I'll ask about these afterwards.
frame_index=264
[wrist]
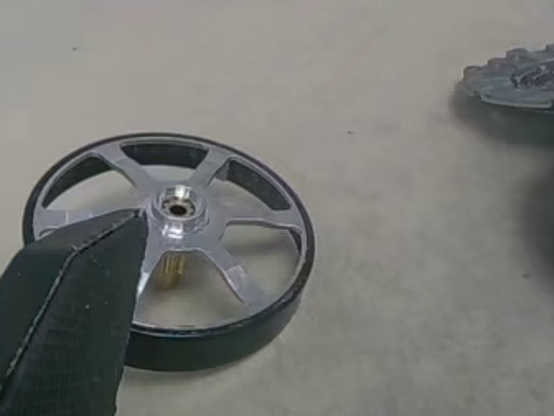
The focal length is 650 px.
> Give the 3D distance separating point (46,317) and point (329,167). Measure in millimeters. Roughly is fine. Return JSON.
{"estimate_mm": 199}
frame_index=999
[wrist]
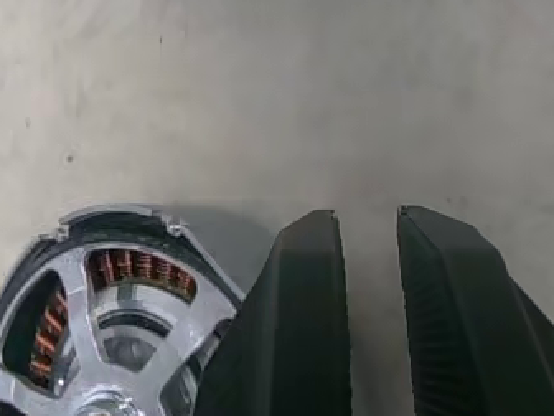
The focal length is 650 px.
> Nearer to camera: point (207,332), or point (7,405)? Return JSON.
{"estimate": "point (207,332)"}
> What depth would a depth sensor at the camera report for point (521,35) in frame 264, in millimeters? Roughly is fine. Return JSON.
{"estimate_mm": 335}
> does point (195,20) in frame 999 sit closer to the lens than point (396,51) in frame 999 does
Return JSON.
{"estimate": false}
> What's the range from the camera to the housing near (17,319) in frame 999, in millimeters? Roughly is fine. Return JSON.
{"estimate_mm": 155}
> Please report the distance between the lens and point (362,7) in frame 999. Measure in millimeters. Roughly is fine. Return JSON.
{"estimate_mm": 141}
